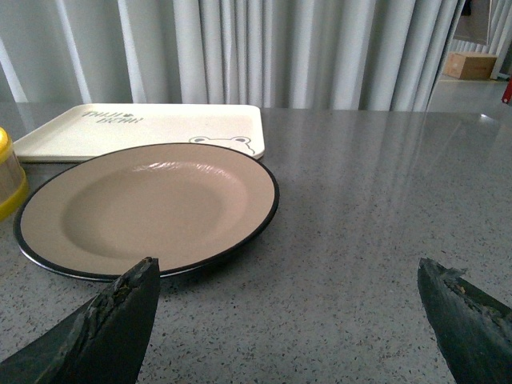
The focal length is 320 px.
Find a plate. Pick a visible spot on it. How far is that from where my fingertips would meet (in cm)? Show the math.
Where the fingertips would meet: pixel (281, 267), depth ≈ 10.0 cm
Plate: pixel (182, 204), depth ≈ 33.1 cm
Forward = object depth - fingertip depth = 33.1 - 10.0 = 23.1 cm
Right of the fingertips ≈ -8.5 cm
Down from the fingertips ≈ -1.4 cm
Straight-line distance = sqrt(forward^2 + right^2 + down^2) = sqrt(23.1^2 + (-8.5)^2 + (-1.4)^2) = 24.7 cm
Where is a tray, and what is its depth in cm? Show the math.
Location: (90, 131)
Edges: (28, 134), (261, 128)
Size in pixels = sqrt((261 - 28)^2 + (134 - 128)^2) = 233 px
Real size ≈ 39.2 cm
Depth = focal length * real size / size in pixels = 320 * 39.2 / 233 = 53.8 cm
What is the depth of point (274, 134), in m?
0.57
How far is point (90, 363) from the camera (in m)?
0.07
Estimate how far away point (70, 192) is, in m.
0.30
